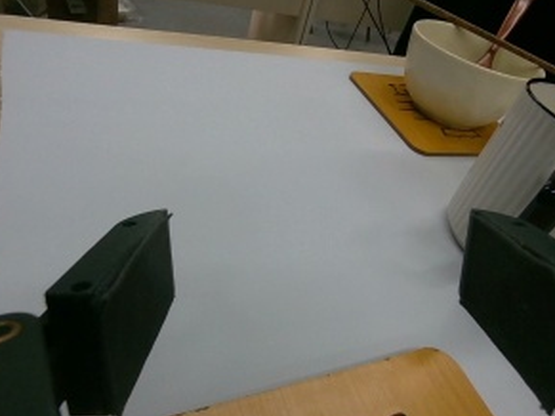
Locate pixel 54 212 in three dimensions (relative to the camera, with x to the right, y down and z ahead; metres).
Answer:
(-0.110, 0.002, 0.206)

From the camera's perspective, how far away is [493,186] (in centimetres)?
22.9

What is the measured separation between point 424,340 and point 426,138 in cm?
20.4

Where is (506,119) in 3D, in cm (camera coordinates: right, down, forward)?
(12.9, -5.0, 23.0)

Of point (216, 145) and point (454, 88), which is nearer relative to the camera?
point (216, 145)

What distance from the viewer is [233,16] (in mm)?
2451

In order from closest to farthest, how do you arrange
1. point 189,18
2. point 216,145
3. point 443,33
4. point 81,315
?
point 81,315 → point 216,145 → point 443,33 → point 189,18

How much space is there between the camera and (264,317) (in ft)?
0.619

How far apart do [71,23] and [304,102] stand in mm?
243

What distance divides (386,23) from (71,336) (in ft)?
6.714

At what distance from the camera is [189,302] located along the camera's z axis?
0.186m

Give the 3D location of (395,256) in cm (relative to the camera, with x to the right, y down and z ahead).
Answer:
(6.9, 2.8, 23.9)

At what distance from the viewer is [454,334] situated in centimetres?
20.6

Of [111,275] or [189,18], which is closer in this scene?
[111,275]

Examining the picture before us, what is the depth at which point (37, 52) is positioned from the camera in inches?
12.33

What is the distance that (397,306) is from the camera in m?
0.211

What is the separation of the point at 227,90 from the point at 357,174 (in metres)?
0.130

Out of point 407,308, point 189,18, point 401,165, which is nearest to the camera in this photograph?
point 407,308

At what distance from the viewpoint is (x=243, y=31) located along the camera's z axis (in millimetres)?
2320

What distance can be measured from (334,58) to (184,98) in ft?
0.763

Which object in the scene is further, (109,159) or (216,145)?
(216,145)

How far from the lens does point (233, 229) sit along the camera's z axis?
8.85 inches
